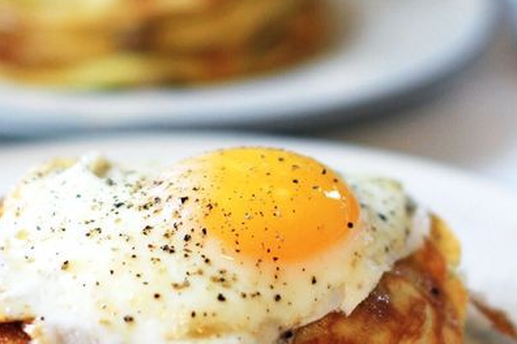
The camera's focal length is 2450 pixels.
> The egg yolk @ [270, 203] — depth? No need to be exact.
521 millimetres
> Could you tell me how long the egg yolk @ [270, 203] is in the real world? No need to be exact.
39 millimetres
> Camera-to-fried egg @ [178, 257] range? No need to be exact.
509 millimetres
